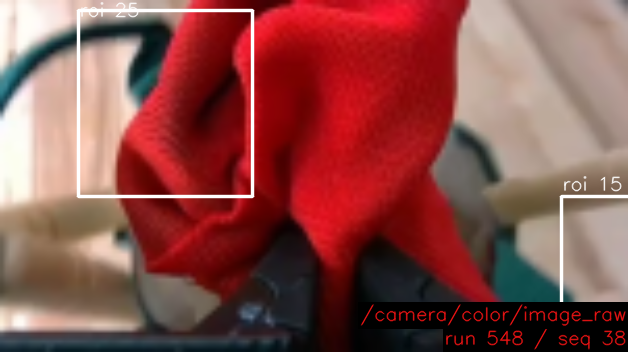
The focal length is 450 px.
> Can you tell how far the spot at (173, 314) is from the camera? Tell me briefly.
Maybe 0.12 metres.
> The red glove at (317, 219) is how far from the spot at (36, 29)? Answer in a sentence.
I'd say 0.36 metres.
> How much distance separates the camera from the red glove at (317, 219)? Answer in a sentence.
It's 0.09 metres away.
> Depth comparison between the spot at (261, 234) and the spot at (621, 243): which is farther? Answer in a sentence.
The more distant is the spot at (621, 243).
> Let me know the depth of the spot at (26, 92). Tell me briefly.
Roughly 0.31 metres.
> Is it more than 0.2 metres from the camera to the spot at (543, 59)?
Yes.
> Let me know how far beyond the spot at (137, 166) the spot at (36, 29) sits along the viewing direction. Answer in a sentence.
The spot at (36, 29) is farther by 0.23 metres.
